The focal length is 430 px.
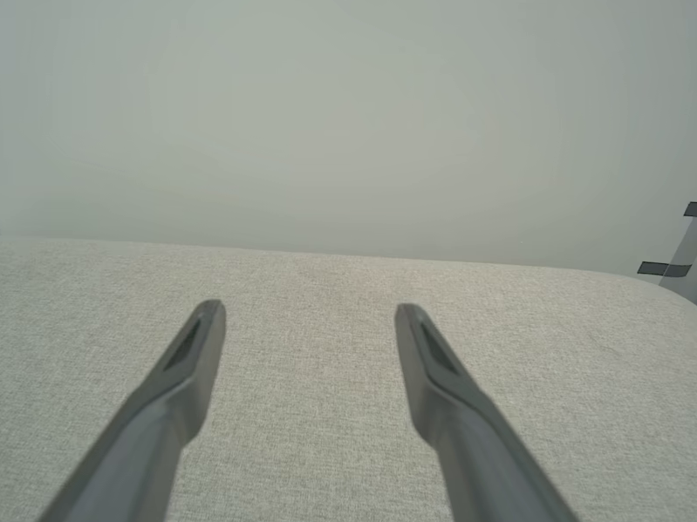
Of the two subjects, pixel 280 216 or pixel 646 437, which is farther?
pixel 280 216

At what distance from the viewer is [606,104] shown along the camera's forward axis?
1.819 ft

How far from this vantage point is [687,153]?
1.886 feet

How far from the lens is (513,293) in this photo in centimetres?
43.3

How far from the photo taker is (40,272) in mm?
391

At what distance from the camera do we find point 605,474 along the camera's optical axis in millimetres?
260

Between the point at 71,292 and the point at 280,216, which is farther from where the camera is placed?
the point at 280,216

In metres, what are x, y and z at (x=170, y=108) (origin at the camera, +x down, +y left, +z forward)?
(-0.227, 0.263, 0.610)

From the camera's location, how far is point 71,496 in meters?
0.054

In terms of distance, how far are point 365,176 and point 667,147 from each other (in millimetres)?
374

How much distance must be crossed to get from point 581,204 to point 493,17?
27.3 centimetres

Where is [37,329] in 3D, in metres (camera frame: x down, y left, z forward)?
(0.056, 0.252, 0.314)

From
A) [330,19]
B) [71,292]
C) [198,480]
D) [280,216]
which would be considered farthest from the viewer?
[280,216]

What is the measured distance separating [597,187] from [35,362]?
2.188 ft

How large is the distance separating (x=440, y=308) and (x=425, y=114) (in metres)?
0.303

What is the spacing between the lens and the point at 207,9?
53.8 cm

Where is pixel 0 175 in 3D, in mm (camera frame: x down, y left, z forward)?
(-158, 631, 699)

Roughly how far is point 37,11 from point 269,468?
69.5 cm

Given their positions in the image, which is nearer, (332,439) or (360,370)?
(332,439)

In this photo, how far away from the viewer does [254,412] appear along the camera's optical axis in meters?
0.268

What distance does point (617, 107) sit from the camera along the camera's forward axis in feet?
1.822

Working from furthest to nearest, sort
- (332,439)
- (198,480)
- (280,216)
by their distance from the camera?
(280,216)
(332,439)
(198,480)

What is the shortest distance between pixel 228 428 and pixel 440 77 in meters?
0.487
